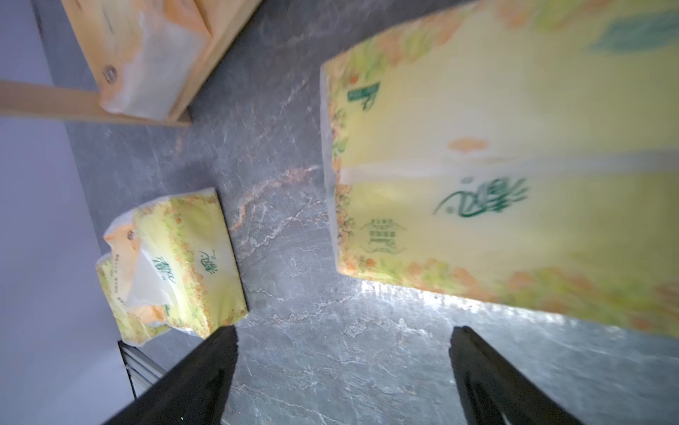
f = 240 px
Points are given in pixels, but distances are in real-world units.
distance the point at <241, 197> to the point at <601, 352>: 24.2 centimeters.
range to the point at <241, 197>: 21.4 centimeters.
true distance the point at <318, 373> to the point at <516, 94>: 22.5 centimeters.
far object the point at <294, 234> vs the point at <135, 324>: The point at <135, 324>.
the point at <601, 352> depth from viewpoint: 10.8 centimeters.
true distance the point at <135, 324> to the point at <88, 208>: 29.2 centimeters.
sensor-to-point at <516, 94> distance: 8.3 centimeters.
